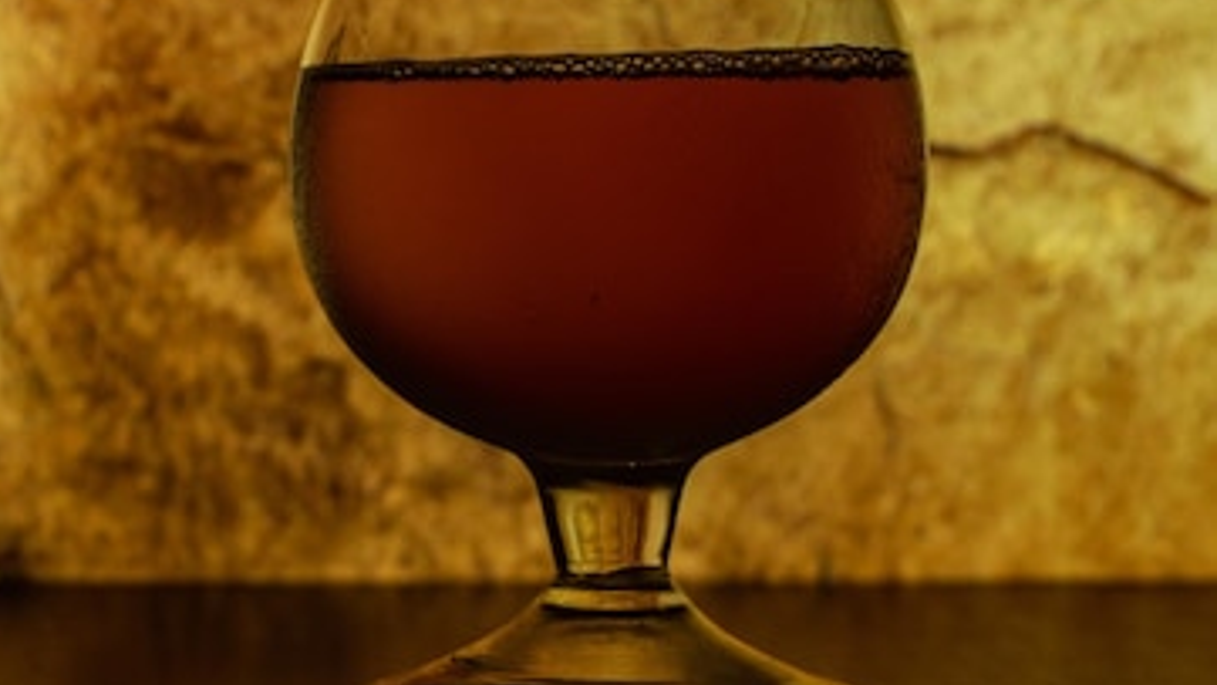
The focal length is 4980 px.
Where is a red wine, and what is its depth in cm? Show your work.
Position in the image: (611, 237)
Edge pixels: (301, 244), (915, 224)
Apparent size = √((915 − 301)² + (244 − 224)²) = 614 px
Physical size ≈ 8.2 cm
Depth = focal length × physical size ÷ apparent size = 4980 × 8.2 ÷ 614 = 66.5 cm
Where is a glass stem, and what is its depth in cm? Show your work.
Position in the image: (611, 541)
Edge pixels: (591, 477), (632, 612)
Apparent size = √((632 − 591)² + (612 − 477)²) = 141 px
Physical size ≈ 2.0 cm
Depth = focal length × physical size ÷ apparent size = 4980 × 2.0 ÷ 141 = 70.6 cm
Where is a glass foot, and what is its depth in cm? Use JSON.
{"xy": [611, 679], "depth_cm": 67.3}
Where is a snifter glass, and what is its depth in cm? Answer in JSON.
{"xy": [605, 210], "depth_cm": 65.9}
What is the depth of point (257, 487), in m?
0.849
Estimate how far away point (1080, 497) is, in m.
0.848
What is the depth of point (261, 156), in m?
0.850
